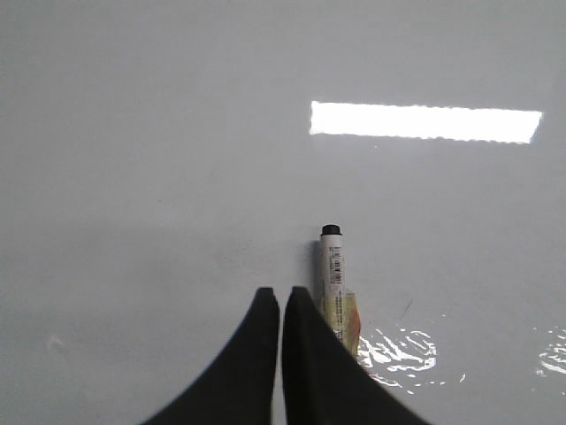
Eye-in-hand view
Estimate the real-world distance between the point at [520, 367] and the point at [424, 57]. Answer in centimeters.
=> 25.1 centimeters
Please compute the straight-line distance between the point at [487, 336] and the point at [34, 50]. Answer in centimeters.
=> 41.1 centimeters
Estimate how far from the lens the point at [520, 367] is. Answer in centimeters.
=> 31.8 centimeters
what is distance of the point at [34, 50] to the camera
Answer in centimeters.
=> 35.0 centimeters
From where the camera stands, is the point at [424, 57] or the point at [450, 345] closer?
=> the point at [450, 345]
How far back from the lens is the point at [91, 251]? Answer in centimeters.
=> 31.7 centimeters
